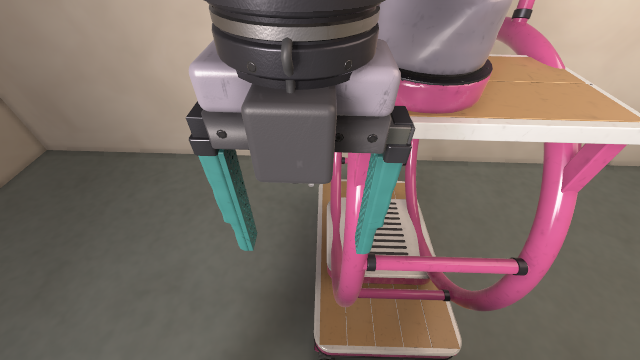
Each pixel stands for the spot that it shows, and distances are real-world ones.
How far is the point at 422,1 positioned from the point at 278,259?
1.186 metres

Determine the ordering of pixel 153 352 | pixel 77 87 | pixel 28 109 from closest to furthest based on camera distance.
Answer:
1. pixel 153 352
2. pixel 77 87
3. pixel 28 109

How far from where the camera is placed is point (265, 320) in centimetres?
108.7

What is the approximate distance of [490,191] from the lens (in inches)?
64.26

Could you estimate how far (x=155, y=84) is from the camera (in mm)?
1490

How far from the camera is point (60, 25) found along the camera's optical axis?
1289 millimetres

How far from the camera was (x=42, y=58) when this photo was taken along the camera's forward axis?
1402 millimetres

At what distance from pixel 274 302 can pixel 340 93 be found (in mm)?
1195

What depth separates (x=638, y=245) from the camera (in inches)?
54.10

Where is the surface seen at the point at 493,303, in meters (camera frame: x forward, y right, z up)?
(0.589, 0.386, -0.275)

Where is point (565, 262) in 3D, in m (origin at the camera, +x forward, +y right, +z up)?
(1.298, 1.203, -0.404)

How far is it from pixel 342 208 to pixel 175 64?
1.166 m

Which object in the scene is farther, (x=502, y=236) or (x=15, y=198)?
(x=15, y=198)

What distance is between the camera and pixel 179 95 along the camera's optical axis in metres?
1.534

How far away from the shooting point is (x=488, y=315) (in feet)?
3.662

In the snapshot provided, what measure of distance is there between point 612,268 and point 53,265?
2.662 meters

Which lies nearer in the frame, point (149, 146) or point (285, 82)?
point (285, 82)

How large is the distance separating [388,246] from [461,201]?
79.4 centimetres

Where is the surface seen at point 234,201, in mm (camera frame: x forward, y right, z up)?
(168, -54, -14)

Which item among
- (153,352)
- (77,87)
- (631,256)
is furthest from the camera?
(77,87)

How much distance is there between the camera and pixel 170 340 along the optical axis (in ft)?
3.379

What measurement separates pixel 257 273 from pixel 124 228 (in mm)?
777

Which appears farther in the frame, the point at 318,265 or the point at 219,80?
the point at 318,265
